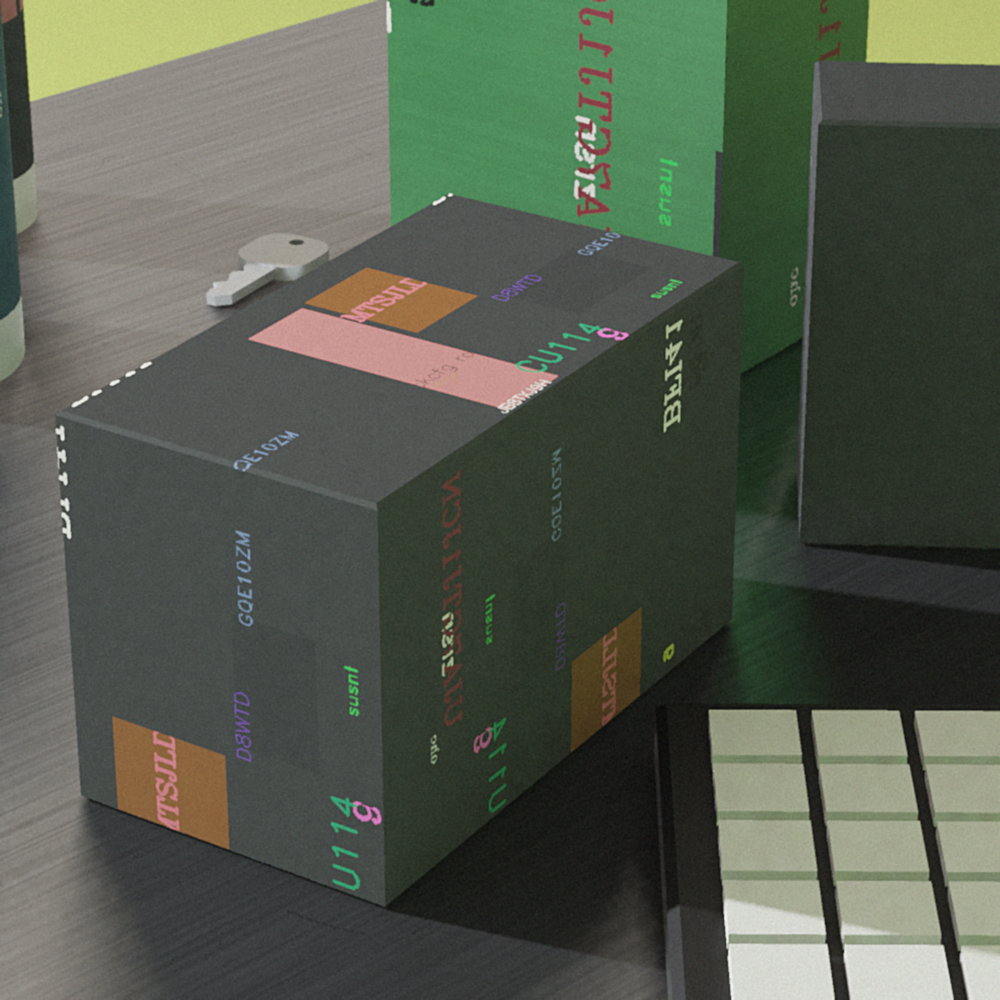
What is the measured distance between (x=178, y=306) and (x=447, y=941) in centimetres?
28.6

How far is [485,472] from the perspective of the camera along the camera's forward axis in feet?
1.889

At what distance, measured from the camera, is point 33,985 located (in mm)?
563

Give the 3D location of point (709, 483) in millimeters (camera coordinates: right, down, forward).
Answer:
(41, -3, 652)

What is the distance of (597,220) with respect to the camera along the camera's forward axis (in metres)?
0.781

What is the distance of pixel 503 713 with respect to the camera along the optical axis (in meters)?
0.603

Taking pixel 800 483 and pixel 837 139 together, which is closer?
pixel 837 139

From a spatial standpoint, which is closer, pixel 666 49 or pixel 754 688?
pixel 754 688

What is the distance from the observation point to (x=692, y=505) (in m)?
0.648

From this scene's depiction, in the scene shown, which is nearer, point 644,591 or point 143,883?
point 143,883

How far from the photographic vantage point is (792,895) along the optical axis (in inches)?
21.93

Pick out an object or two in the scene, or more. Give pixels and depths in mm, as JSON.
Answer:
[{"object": "key", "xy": [269, 265], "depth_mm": 837}]

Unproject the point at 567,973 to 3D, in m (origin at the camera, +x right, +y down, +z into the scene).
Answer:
(0.012, 0.081, 0.566)

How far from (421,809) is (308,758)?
0.023m

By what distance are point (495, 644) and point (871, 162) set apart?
0.141 metres

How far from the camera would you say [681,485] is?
642 mm

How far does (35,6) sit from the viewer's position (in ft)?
10.338

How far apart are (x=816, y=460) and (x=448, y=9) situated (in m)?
0.160
